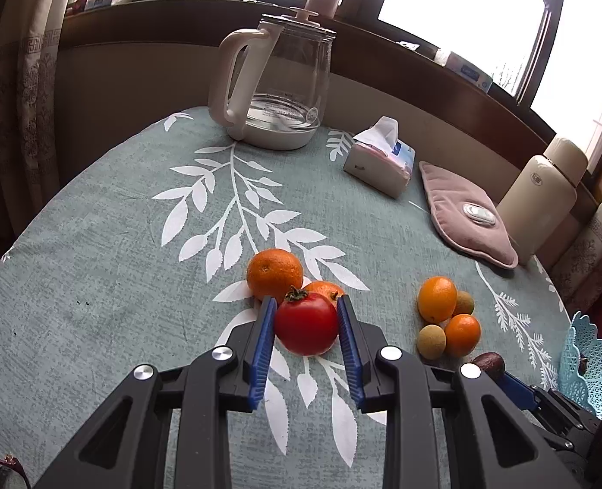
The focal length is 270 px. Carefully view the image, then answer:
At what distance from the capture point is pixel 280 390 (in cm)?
14.5

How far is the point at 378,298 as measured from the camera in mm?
222

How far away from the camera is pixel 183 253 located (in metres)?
0.191

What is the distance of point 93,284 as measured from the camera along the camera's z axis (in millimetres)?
143

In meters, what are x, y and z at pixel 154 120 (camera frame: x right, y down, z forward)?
(-0.359, -0.297, 0.523)

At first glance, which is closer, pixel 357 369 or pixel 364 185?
pixel 357 369

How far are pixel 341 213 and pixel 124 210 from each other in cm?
21.8

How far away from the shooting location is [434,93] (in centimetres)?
44.9

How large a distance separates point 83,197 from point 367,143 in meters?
0.351

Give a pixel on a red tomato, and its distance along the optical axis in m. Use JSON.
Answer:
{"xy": [306, 326], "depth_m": 0.111}

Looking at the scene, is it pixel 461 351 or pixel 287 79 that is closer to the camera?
pixel 461 351

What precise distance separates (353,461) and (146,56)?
0.754 m

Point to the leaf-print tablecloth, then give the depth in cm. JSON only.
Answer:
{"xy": [115, 252], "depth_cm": 16.7}

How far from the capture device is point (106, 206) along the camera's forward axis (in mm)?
188

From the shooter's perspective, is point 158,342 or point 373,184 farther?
point 373,184

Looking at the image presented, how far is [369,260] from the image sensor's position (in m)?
0.250

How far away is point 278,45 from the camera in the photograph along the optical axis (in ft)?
0.883

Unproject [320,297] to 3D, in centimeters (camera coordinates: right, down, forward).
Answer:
(0.9, 2.4, 12.0)

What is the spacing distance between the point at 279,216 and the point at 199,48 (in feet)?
1.555
